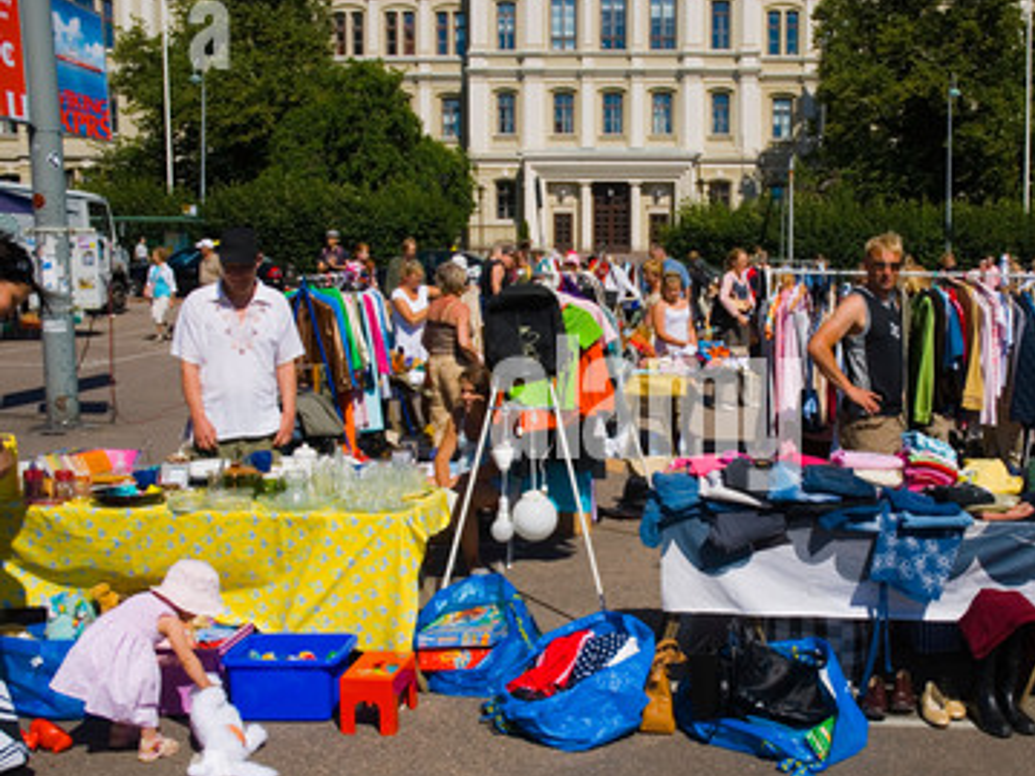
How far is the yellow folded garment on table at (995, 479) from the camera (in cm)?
626.2
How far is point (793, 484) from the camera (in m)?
5.703
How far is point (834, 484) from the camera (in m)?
5.723
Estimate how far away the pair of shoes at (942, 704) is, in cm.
568.8
